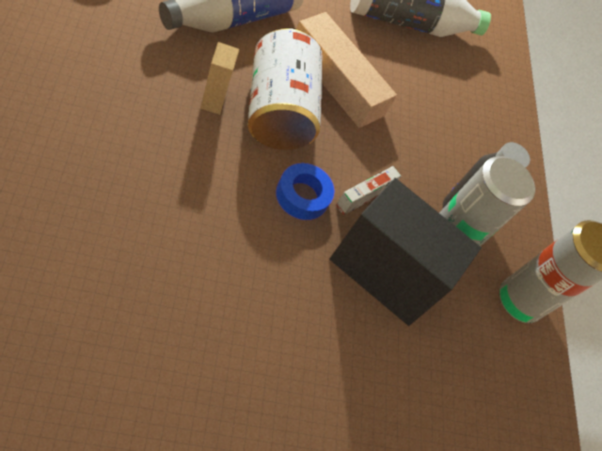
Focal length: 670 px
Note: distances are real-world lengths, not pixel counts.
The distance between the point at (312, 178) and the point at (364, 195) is 5.6 cm.
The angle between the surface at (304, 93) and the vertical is 73°.
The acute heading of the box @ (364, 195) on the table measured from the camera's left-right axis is 37°.
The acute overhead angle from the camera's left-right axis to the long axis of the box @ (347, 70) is 52°.
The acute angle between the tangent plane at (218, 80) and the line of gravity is 0°.
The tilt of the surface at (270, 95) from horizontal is 38°.
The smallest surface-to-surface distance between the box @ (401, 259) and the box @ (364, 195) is 1.7 cm.
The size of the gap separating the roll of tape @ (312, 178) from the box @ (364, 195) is 0.8 cm.
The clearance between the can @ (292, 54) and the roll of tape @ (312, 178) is 2.2 cm.
